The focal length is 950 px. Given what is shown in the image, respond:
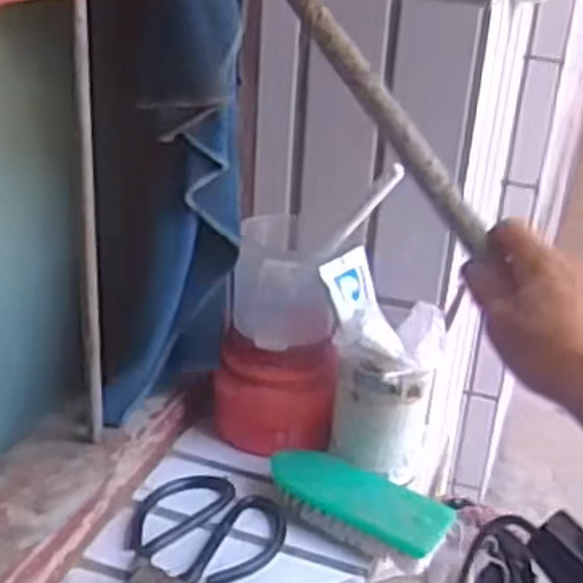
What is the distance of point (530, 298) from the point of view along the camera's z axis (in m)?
0.430

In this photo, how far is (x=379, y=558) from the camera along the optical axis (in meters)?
0.651

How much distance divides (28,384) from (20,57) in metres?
0.235

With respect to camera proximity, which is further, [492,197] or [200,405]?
[492,197]

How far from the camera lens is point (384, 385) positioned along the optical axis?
676 millimetres

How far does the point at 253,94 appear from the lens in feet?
2.478

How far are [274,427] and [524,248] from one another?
0.338 metres

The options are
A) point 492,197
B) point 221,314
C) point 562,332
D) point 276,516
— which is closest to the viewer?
point 562,332

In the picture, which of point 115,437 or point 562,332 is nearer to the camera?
point 562,332

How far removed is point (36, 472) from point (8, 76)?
0.272 meters

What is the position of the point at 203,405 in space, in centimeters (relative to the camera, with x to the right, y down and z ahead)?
(-7.1, 9.4, 77.9)

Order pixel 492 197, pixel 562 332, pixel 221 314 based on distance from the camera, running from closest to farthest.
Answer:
pixel 562 332 < pixel 221 314 < pixel 492 197

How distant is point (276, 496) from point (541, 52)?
1293 mm

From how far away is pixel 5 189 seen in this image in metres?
0.682

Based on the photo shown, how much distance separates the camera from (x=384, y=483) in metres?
0.691

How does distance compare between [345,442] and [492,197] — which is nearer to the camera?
[345,442]

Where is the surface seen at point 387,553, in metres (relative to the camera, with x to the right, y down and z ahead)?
(0.067, 0.182, 0.649)

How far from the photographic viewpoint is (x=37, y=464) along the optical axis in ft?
2.231

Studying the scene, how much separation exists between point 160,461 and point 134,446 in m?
0.037

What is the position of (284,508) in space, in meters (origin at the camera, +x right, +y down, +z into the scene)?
(-0.005, 0.158, 0.684)

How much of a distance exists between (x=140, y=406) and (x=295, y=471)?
0.437 feet

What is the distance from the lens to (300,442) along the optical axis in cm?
74.3

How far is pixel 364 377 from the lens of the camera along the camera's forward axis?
2.227ft
